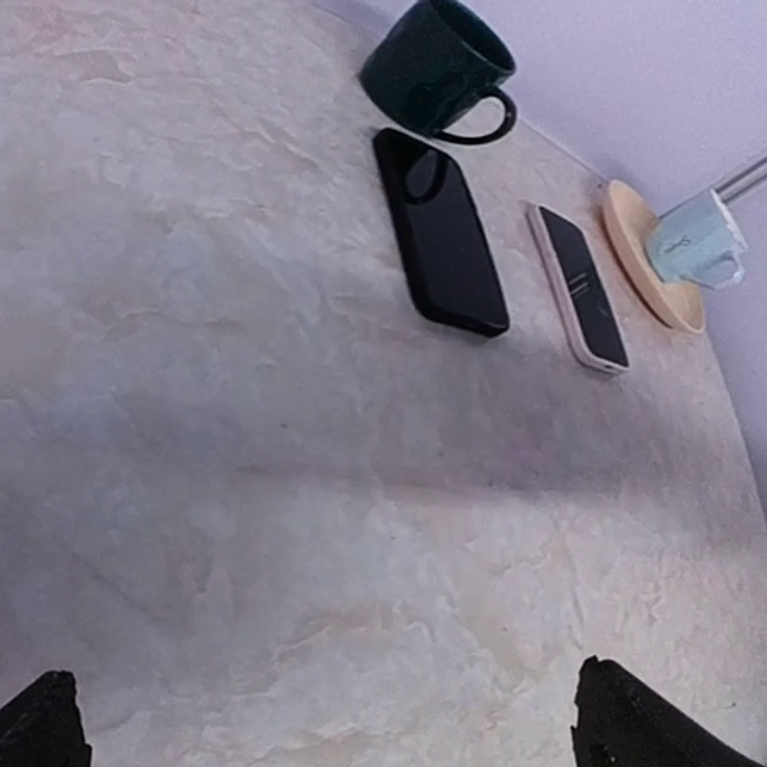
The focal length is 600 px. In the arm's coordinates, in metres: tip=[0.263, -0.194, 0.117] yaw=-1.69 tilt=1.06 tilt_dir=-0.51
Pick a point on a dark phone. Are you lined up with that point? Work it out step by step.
Dark phone: at (597, 322)
Spot straight below the gripper: (138, 696)
Gap right in the picture ≈ 0.324 m
Gap up in the picture ≈ 0.263 m
Picture right, in the arm's axes = (cos(yaw), sin(yaw)) = (cos(-1.69), sin(-1.69)) = (-0.119, -0.993)
Picture up, in the arm's axes = (-sin(yaw), cos(yaw)) = (0.993, -0.119)
Move = gap right × picture right + gap up × picture up = 0.324 × (-0.119, -0.993) + 0.263 × (0.993, -0.119) = (0.223, -0.353) m
New position = tip + move = (0.263, -0.194) + (0.223, -0.353) = (0.486, -0.547) m
Distance to move = √(0.223² + (-0.353)²) = 0.418 m
Lined up (within 0.02 m)? 0.418 ≥ 0.02, so no
